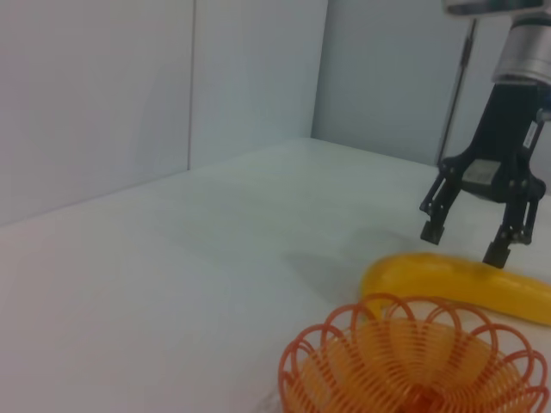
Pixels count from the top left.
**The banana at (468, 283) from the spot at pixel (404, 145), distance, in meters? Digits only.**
0.573

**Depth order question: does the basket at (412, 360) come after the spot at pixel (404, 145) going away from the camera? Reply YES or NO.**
NO

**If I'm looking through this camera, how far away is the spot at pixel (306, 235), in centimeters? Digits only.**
60.5

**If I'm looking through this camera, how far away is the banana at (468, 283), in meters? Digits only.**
0.477

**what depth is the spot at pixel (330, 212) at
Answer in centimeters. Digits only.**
67.9

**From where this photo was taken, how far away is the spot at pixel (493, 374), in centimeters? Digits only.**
35.0

